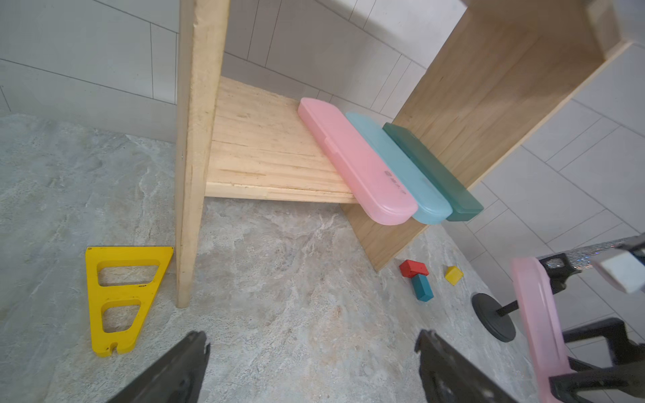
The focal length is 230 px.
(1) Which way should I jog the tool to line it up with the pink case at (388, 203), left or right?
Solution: right
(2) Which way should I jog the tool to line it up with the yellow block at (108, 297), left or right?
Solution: left
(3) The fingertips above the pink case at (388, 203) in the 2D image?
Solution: no
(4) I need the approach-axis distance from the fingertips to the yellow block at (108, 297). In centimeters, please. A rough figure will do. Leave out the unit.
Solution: 13
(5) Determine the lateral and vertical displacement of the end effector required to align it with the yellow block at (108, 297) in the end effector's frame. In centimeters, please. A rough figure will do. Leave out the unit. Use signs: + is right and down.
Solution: [-24, 12]
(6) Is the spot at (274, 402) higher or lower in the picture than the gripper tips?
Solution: lower
